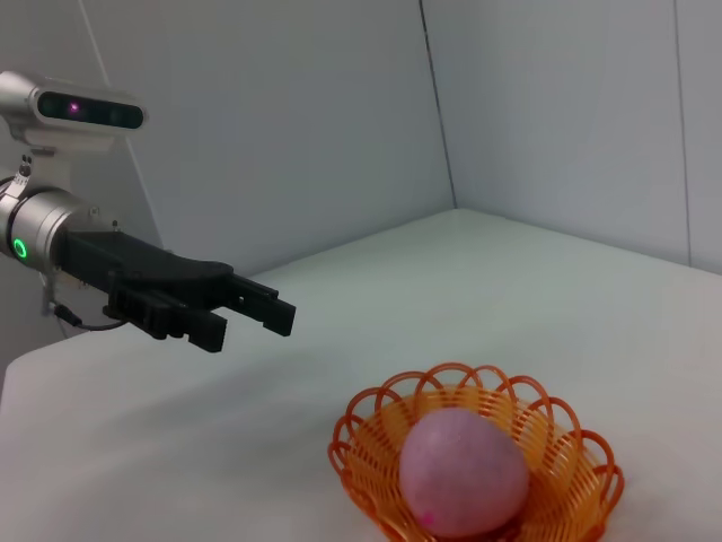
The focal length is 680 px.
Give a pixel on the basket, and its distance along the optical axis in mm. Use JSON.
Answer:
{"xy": [575, 479], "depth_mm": 353}

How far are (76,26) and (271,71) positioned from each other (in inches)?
14.57

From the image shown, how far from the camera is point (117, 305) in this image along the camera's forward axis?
38.2 cm

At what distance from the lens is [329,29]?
845 mm

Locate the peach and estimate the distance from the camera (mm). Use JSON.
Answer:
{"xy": [461, 472], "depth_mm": 336}

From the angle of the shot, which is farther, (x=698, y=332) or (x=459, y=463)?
(x=698, y=332)

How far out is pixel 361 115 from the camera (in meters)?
0.89

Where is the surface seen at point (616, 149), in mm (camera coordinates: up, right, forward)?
(116, 235, 651)

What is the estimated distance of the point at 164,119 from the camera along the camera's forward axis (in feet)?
2.63

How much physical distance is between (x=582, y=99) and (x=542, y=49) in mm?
74

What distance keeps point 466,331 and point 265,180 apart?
1.272ft

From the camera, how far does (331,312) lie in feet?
2.29

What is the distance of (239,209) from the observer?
2.826 ft

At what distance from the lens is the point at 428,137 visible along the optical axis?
93.1 cm

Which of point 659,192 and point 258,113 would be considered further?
point 258,113

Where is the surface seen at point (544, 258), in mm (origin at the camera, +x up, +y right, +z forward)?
(15, 183, 711)

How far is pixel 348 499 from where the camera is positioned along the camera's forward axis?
0.41 metres

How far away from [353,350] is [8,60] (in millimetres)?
752

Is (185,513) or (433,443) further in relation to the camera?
(185,513)
